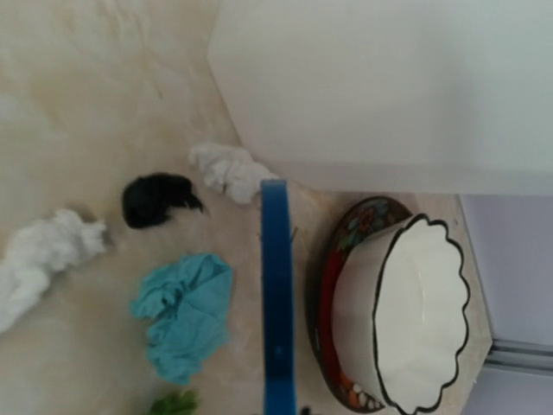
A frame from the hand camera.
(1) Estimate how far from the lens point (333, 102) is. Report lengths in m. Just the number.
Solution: 0.192
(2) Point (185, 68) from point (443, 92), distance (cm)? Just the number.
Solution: 14.0
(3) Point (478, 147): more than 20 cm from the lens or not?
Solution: No.
